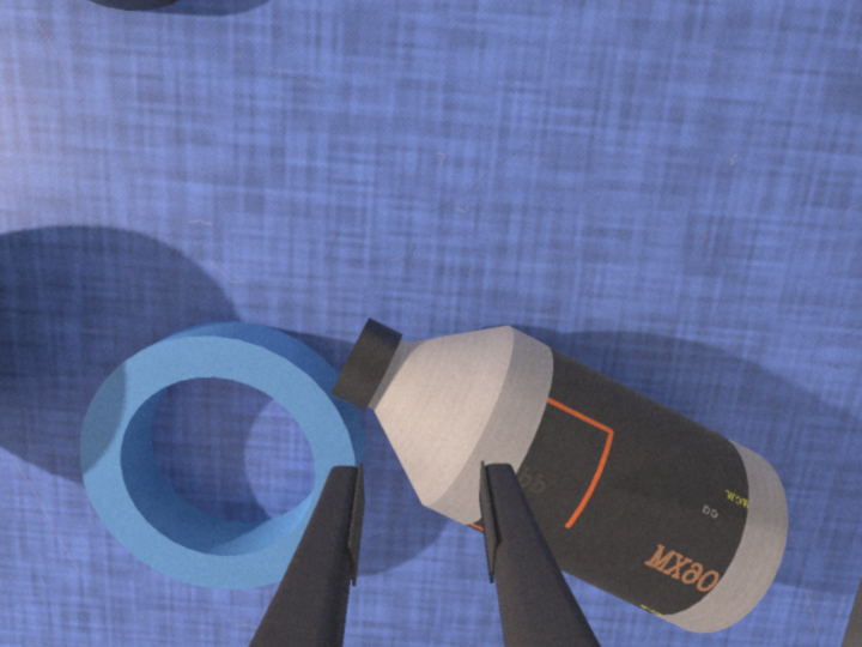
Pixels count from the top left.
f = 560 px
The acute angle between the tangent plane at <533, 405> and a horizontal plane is 38°.
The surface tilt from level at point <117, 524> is 0°.
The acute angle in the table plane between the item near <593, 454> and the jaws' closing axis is 28°.
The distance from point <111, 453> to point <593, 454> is 17.9 cm.
